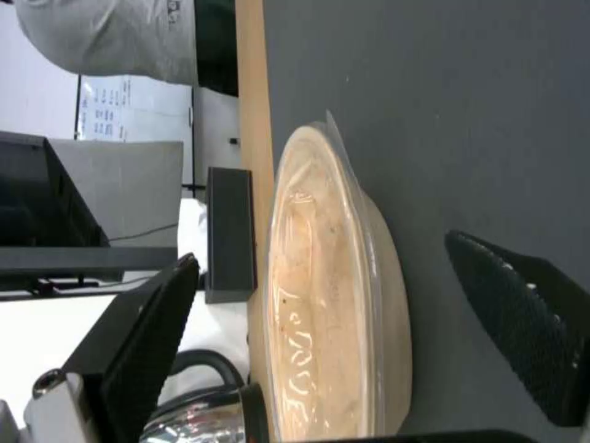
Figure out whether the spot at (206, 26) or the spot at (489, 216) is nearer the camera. The spot at (489, 216)
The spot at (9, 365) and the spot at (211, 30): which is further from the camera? The spot at (211, 30)
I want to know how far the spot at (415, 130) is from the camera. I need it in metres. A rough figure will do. ~0.19 meters
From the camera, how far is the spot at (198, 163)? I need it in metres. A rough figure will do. ~2.95 meters
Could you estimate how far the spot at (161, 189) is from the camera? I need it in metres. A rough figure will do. ~1.70 meters
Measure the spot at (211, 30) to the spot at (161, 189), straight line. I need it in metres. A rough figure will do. ~0.81 meters
